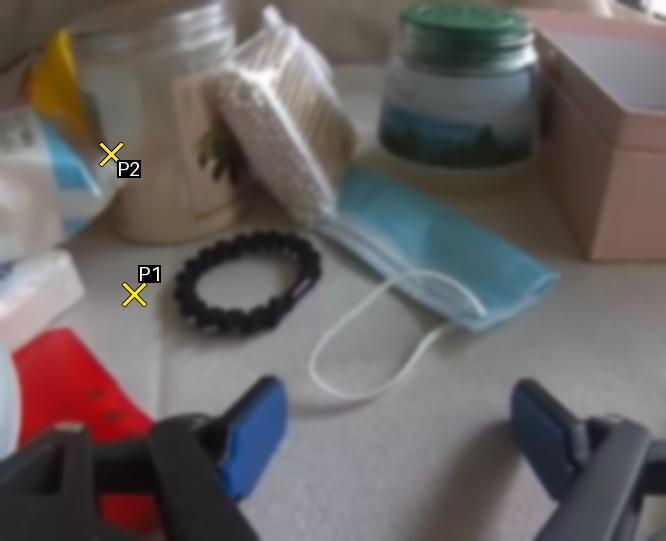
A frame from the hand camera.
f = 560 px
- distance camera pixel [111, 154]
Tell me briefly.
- Around 22.3 cm.
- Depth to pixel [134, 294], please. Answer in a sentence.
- Its depth is about 22.0 cm.
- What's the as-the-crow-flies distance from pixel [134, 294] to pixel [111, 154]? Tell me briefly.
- Close to 6.0 cm.
